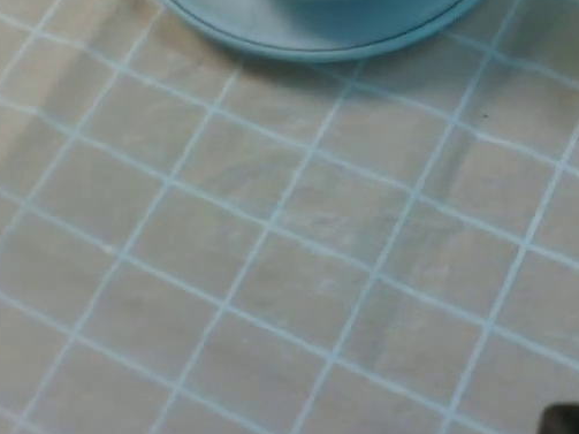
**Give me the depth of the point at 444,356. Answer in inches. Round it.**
16 in.

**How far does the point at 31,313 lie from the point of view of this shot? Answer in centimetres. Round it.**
42 cm.

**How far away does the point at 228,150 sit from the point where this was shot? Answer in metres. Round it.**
0.45 m.

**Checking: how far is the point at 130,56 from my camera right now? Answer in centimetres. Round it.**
47 cm.

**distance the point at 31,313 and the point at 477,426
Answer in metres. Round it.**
0.18 m.

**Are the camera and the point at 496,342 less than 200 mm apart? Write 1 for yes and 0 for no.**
0

